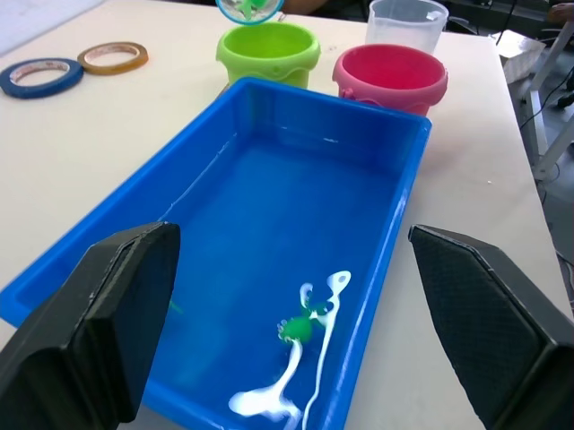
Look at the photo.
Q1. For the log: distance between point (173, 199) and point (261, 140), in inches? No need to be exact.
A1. 5 in

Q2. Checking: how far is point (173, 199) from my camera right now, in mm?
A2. 273 mm

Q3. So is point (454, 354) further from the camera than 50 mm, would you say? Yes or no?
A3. yes

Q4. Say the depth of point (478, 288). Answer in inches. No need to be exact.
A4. 3 in

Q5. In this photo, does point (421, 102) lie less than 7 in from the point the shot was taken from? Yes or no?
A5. no

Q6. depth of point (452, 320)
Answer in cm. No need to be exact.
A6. 8 cm

